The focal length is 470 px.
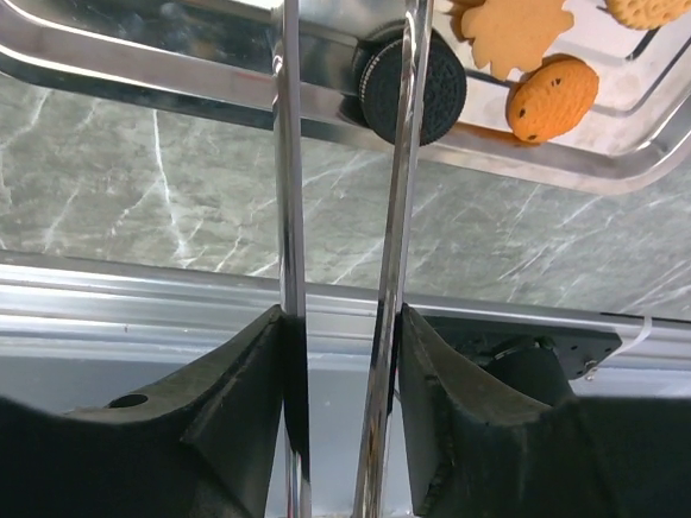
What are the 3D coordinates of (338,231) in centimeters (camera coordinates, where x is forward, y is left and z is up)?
(27.4, 0.4, 1.6)

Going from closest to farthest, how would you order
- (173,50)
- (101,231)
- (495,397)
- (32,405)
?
(495,397) → (173,50) → (101,231) → (32,405)

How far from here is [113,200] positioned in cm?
23.7

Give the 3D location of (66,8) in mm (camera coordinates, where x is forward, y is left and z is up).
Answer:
(172, 102, 91)

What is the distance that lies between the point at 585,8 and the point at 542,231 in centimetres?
13.8

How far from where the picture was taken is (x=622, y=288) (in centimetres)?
36.2

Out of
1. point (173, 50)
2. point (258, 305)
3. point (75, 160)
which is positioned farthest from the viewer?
point (258, 305)

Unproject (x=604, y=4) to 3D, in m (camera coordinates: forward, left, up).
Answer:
(0.196, -0.111, 0.110)

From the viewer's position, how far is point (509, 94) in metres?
0.222

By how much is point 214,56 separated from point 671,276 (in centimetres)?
36.6

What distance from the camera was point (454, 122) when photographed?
0.228 metres

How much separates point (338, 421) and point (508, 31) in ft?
1.230

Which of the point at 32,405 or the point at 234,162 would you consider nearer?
the point at 234,162

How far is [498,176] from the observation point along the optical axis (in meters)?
0.260

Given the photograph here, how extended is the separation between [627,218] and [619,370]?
235 mm

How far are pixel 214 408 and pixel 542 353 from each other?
350 mm

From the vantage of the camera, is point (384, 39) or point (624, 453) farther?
point (384, 39)

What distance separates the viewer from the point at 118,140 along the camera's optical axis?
0.214 meters

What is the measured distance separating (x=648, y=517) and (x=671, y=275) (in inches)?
15.96

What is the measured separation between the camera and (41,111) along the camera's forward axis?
199 mm

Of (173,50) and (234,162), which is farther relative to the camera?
(234,162)

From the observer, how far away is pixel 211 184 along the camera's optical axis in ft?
0.781

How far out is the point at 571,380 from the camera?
0.455 metres
